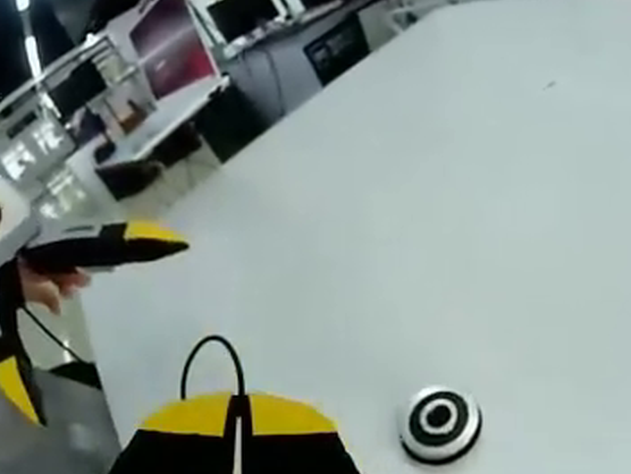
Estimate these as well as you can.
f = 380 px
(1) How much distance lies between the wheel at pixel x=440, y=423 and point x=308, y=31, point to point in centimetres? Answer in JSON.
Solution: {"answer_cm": 214.1}
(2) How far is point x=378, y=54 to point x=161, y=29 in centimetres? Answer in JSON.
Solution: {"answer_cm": 49.8}
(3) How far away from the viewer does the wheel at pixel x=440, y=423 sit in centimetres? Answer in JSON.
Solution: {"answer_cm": 16.5}
